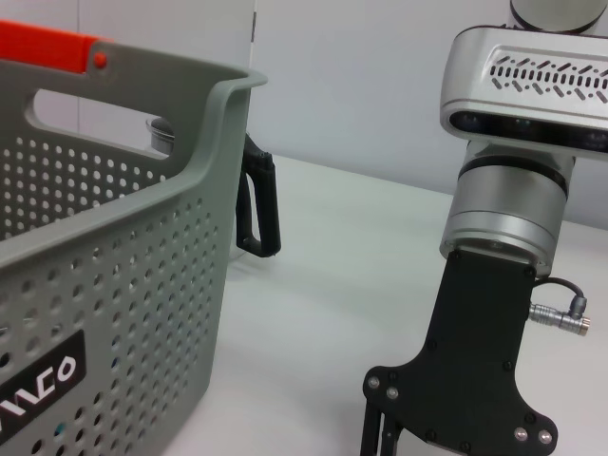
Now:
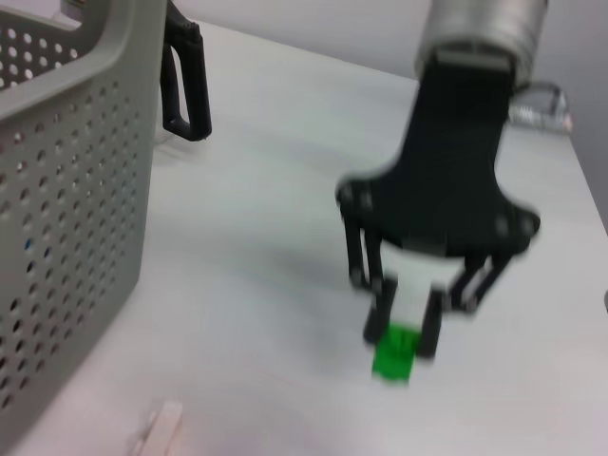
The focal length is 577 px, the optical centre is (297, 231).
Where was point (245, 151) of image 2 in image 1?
[312, 267]
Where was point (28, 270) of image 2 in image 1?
[112, 365]
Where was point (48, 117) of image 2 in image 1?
[142, 227]
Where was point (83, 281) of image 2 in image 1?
[158, 382]
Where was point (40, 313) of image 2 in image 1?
[119, 409]
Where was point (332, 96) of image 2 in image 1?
[395, 216]
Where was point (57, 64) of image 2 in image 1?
[146, 187]
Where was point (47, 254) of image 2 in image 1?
[130, 351]
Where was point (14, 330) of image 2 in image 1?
[95, 423]
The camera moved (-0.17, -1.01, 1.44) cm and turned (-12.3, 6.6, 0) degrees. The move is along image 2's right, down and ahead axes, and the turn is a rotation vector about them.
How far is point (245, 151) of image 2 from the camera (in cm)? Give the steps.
Same point in image 1: (312, 267)
Lens distortion: small
With the camera's turn undone = (312, 267) rotated by (12.3, -6.6, 0) degrees = (245, 142)
Parallax in y = 142 − 151 = -9 px, too small to triangulate
Estimated depth ≈ 52.3 cm
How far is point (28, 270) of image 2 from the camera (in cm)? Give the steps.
Same point in image 1: (112, 365)
Lens distortion: small
With the camera's turn undone = (112, 365) rotated by (12.3, -6.6, 0) degrees = (41, 242)
Parallax in y = 242 − 270 = -28 px
Pixels from centre = 242 − 231 = 11 px
Depth = (focal length × move down − pixels from centre × move ahead) / parallax = (577 × (-1.01) − 11 × 1.44) / (-28) = (-582.77 − 15.84) / (-28) = -598.61 / (-28) = 21.4 cm
